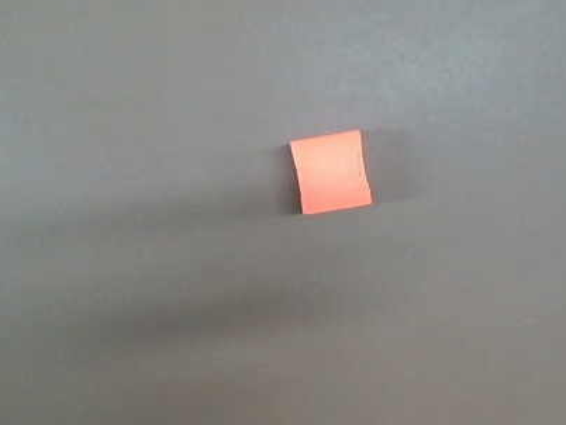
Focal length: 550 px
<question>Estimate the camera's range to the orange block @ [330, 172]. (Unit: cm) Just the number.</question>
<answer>47.8</answer>
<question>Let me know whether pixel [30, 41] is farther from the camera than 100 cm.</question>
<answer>nope</answer>
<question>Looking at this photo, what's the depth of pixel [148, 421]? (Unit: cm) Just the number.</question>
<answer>57.1</answer>
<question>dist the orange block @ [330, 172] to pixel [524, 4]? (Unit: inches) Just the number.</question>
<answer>8.9</answer>
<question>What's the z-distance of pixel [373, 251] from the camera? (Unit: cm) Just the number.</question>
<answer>51.9</answer>
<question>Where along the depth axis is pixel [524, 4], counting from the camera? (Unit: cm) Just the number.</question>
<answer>47.1</answer>
